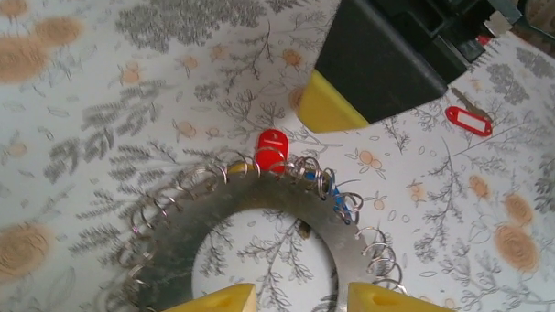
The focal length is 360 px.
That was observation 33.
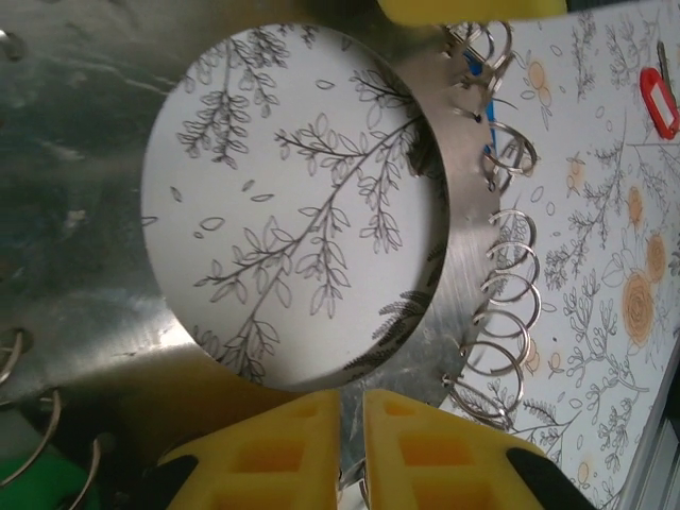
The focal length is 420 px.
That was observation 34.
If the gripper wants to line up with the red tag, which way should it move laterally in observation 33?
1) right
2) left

1) right

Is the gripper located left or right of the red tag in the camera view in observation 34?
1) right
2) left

2) left

